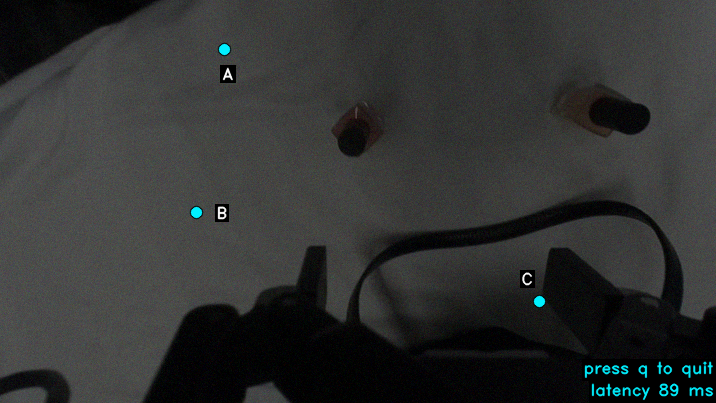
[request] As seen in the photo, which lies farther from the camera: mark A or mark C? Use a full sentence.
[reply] Comparing mark C and mark A, the more distant object is mark C.
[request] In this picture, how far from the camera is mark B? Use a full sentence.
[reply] Mark B lies at roughly 35.4 cm from the camera.
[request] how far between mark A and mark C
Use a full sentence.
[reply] Mark A and mark C are 32.7 cm apart.
